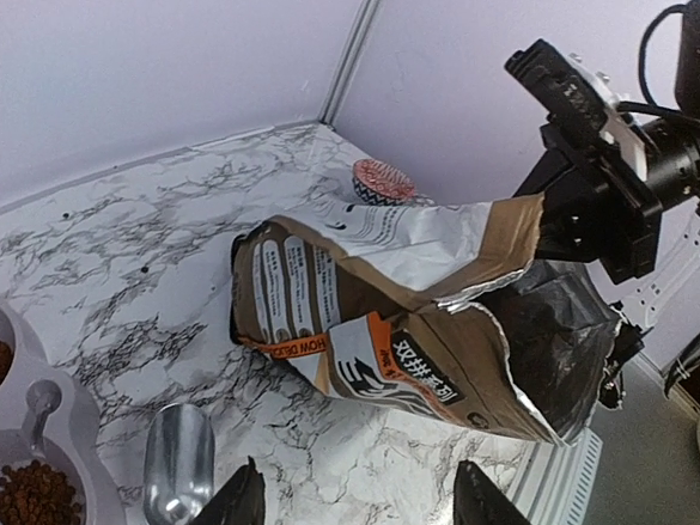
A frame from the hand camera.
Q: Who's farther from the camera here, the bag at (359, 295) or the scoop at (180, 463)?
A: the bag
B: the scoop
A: B: the scoop
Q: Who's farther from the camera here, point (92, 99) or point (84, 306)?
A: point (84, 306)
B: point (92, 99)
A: B: point (92, 99)
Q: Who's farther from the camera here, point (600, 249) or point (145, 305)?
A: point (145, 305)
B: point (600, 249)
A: A: point (145, 305)
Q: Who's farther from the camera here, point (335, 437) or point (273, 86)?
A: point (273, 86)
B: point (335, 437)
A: A: point (273, 86)
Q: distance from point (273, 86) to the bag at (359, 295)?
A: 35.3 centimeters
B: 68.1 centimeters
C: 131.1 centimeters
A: B: 68.1 centimeters
